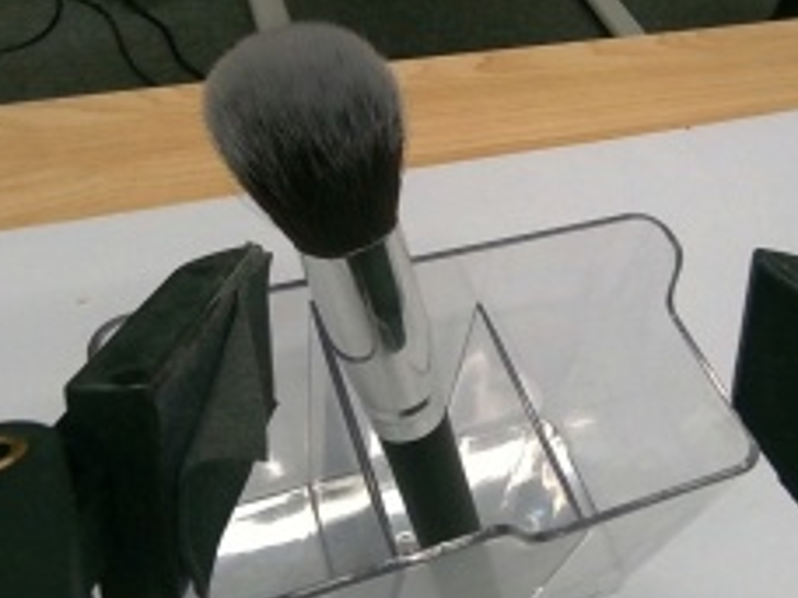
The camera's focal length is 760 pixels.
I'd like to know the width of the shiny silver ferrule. Approx. 19 mm.
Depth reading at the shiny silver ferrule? Approx. 138 mm.
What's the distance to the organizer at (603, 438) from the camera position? Approx. 209 mm.
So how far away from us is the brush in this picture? Approx. 116 mm.
